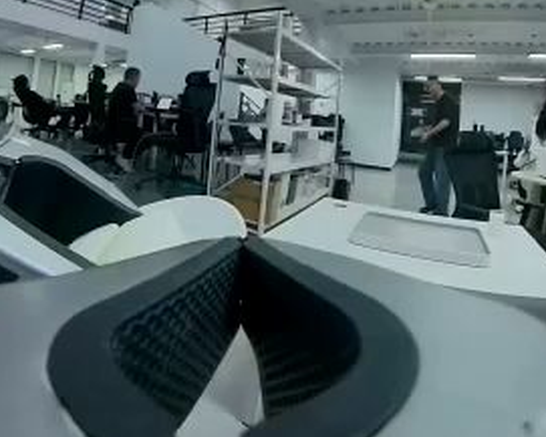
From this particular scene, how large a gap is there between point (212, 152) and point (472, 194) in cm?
200.0

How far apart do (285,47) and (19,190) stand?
2881 millimetres

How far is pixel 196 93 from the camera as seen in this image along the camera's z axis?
2575mm

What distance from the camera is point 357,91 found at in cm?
478.4

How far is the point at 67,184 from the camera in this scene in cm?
18.5

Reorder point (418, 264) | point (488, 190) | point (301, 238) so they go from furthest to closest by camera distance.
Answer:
point (488, 190)
point (301, 238)
point (418, 264)

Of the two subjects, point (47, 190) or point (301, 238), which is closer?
point (47, 190)

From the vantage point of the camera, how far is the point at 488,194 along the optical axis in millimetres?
1965

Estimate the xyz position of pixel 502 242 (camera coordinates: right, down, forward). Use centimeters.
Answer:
(67.7, 11.7, 84.1)

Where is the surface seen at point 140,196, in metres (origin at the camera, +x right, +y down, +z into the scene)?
(-1.212, -0.152, 2.694)

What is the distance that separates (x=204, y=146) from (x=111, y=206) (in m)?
2.438

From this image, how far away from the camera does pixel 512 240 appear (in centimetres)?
85.6

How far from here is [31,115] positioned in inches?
150.96

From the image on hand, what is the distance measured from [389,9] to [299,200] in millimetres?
2991

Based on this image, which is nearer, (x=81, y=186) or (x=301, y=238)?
(x=81, y=186)

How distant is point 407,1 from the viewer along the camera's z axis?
3093 mm

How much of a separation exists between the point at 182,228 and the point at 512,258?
0.881 metres

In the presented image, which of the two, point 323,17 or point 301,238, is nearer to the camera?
point 301,238

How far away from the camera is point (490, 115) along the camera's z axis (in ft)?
15.980

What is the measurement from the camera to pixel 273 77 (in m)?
2.082

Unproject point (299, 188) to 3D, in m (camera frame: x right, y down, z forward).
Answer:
(0.266, -0.297, 3.123)

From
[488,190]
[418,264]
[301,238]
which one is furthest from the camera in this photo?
[488,190]

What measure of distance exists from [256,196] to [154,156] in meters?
1.403
